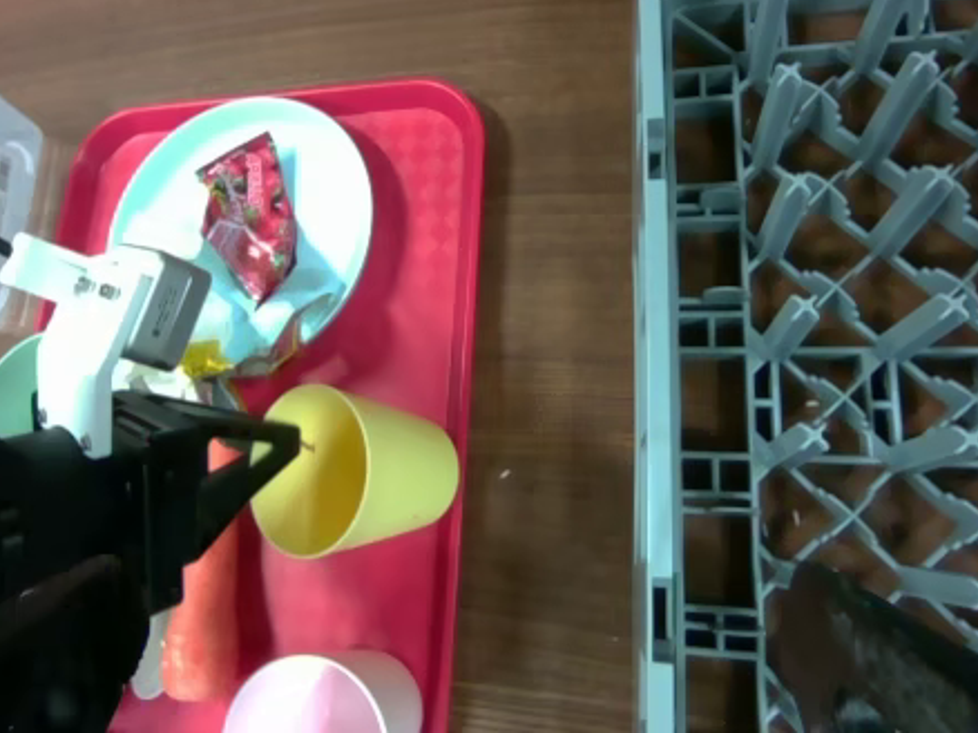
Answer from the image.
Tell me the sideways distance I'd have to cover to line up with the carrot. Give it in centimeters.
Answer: 13.3 centimetres left
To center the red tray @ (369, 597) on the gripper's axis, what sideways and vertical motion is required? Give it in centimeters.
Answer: 4.7 centimetres left, 22.0 centimetres down
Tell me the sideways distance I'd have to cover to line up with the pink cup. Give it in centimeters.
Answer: 4.8 centimetres left
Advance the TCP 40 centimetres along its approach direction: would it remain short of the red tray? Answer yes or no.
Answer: no
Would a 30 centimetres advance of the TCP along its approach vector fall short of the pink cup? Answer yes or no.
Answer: no
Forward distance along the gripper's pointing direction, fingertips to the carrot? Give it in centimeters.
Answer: around 20.2 centimetres
